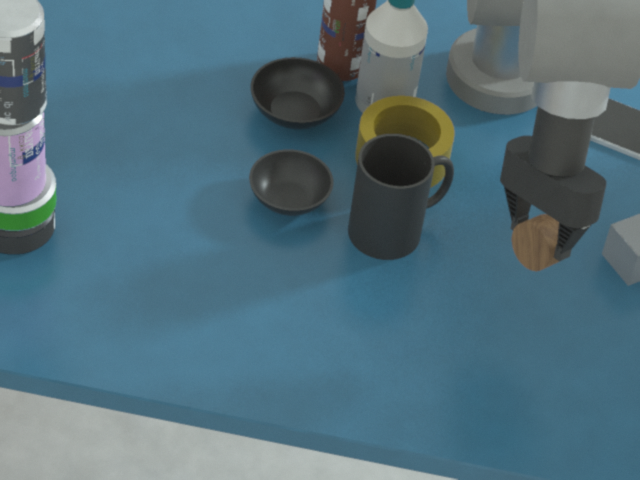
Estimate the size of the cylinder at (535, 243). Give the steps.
Actual size ≈ 5.4 cm
Edges: (535, 217), (536, 270)
Apparent size = √((536 - 535)² + (270 - 217)²) = 53 px
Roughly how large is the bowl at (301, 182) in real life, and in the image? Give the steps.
Actual size ≈ 9.1 cm
Edges: (250, 182), (333, 182)
Apparent size = 333 - 250 = 83 px
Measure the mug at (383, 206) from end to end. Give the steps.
Actual size ≈ 13.3 cm
Edges: (360, 250), (419, 142)
Apparent size = √((419 - 360)² + (250 - 142)²) = 123 px
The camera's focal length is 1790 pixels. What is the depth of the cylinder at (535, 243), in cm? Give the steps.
Depth = focal length · actual size / apparent size = 1790 · 5.4 / 53 = 182.4 cm
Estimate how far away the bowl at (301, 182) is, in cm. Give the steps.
Depth = focal length · actual size / apparent size = 1790 · 9.1 / 83 = 196.3 cm
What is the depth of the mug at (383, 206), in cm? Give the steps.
Depth = focal length · actual size / apparent size = 1790 · 13.3 / 123 = 193.6 cm
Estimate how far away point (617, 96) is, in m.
2.136
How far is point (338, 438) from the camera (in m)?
1.765
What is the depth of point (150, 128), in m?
2.029
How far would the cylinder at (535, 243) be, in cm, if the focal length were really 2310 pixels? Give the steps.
Depth = focal length · actual size / apparent size = 2310 · 5.4 / 53 = 235.4 cm
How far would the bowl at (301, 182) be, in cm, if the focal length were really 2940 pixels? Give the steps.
Depth = focal length · actual size / apparent size = 2940 · 9.1 / 83 = 322.3 cm
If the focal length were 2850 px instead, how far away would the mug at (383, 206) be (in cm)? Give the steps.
Depth = focal length · actual size / apparent size = 2850 · 13.3 / 123 = 308.2 cm
